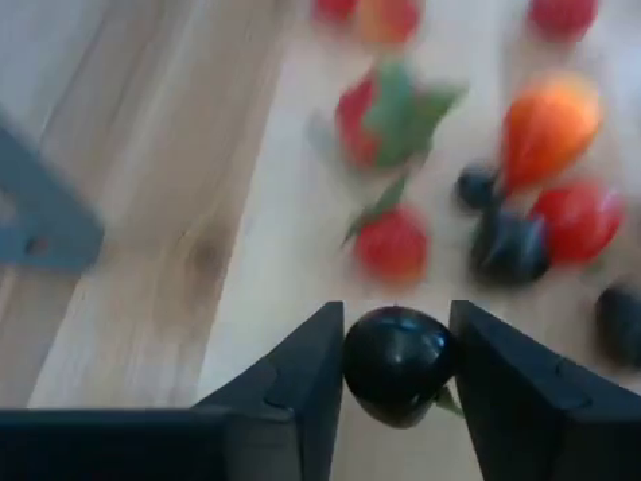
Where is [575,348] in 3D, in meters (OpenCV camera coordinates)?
(0.078, 0.033, 0.125)

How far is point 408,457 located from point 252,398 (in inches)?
2.89

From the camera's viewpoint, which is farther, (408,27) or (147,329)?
(408,27)

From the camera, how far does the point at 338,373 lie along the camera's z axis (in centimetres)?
8.7

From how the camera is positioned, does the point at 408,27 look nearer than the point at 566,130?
No

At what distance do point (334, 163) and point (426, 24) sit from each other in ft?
0.272

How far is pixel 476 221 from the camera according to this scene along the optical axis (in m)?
0.143

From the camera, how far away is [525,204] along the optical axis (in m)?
0.144

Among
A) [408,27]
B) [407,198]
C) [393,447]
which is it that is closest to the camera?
[393,447]

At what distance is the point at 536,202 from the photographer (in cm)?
13.4

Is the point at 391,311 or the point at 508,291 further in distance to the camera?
the point at 508,291

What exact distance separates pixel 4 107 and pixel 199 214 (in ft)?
0.282

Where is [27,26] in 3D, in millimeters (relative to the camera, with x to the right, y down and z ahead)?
(-116, -85, 185)

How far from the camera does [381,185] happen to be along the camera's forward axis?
5.93 inches

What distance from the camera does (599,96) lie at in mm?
167

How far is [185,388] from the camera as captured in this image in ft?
0.409

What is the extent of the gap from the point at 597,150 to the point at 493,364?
0.404ft

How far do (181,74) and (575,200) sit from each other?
0.488 ft

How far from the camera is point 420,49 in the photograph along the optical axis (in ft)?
0.585

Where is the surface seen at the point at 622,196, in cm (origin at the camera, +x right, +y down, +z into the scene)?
(10.9, -1.6, 14.7)

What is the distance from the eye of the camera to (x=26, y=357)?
130 millimetres

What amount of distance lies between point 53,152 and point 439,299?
14.0 cm

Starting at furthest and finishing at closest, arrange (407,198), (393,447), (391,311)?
1. (407,198)
2. (393,447)
3. (391,311)
